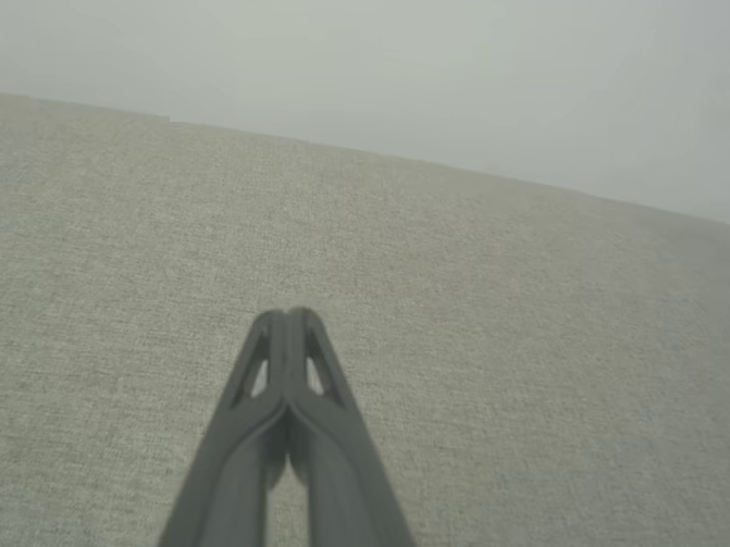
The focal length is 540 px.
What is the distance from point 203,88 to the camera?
615 millimetres

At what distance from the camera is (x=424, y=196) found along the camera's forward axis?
42.2 centimetres

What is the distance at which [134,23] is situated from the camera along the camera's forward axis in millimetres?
570

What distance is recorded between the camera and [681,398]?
0.945 ft

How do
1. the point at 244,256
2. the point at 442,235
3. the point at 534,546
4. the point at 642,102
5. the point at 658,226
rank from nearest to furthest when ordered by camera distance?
the point at 534,546, the point at 244,256, the point at 442,235, the point at 658,226, the point at 642,102

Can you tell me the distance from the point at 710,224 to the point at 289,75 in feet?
1.466

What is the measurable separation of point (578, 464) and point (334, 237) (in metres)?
0.180

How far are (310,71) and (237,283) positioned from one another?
0.414 metres

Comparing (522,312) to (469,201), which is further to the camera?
(469,201)

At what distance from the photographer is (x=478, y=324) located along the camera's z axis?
29.4 centimetres

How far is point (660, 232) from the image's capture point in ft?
1.508

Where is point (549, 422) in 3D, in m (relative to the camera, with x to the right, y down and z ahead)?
(0.083, 0.068, 0.252)

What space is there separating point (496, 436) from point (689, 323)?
18.4 centimetres

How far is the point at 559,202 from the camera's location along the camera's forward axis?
0.464 meters

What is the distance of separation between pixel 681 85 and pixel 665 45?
0.056 metres

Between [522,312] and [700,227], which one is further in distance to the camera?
[700,227]

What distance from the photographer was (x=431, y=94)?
642 millimetres

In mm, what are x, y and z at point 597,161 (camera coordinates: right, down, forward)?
(289, -140, 708)

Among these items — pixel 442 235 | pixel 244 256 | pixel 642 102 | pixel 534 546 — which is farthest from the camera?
pixel 642 102

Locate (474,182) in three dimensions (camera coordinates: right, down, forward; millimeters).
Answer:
(91, -77, 468)

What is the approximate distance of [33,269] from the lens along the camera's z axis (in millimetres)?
248

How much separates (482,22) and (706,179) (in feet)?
1.211
